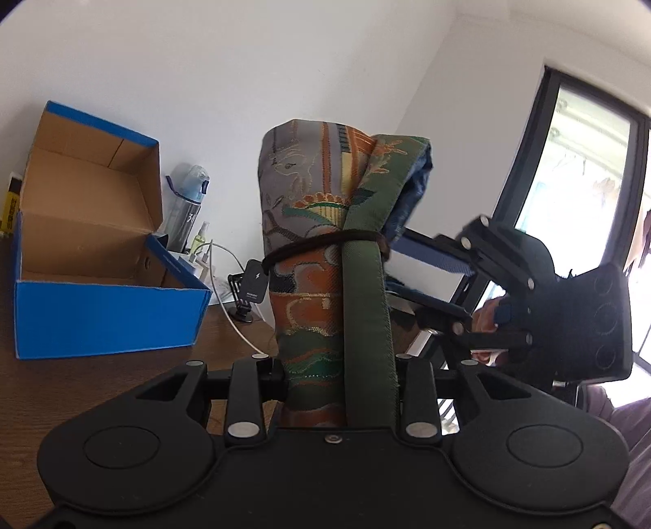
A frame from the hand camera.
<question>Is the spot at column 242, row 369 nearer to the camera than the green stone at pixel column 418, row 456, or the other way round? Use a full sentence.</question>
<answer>I can't find the green stone in this picture.</answer>
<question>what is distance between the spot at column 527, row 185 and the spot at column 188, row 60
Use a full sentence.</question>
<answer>The estimated distance from the spot at column 188, row 60 to the spot at column 527, row 185 is 1469 millimetres.</answer>
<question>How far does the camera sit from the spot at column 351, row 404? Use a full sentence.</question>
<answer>The distance from the camera to the spot at column 351, row 404 is 81 millimetres.</answer>
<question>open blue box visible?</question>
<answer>yep</answer>
